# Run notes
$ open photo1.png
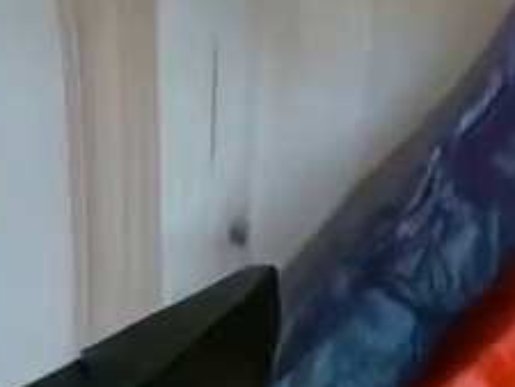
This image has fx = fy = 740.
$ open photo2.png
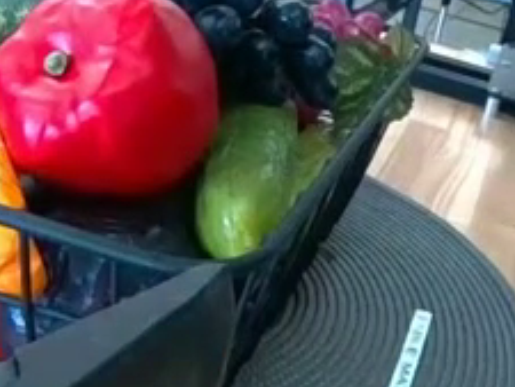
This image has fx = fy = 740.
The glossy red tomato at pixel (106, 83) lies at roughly 22.8 cm from the camera.
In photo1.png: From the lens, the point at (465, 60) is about 14.4 cm away.
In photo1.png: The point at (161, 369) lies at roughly 7.6 cm from the camera.
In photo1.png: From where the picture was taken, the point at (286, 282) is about 17.2 cm away.
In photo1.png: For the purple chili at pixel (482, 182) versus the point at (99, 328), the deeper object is the point at (99, 328).
